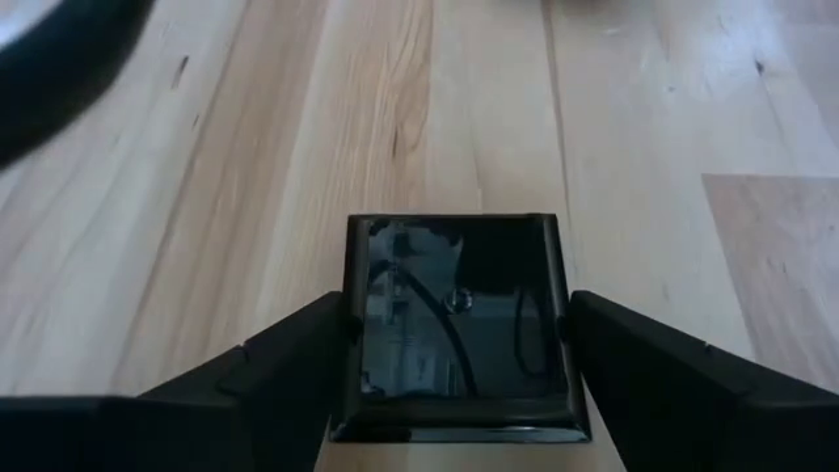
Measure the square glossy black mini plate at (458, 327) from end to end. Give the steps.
Physical size ≈ 5.2 cm
Edge pixels: (460, 215), (460, 442)
Apparent size = 442 - 215 = 227 px
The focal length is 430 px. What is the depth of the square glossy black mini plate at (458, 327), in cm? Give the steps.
Depth = focal length · physical size / apparent size = 430 · 5.2 / 227 = 9.9 cm
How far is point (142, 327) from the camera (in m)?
0.11
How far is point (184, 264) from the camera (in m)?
0.12
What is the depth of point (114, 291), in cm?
11.7
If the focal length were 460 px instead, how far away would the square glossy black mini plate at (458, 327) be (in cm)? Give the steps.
Depth = focal length · physical size / apparent size = 460 · 5.2 / 227 = 10.5 cm
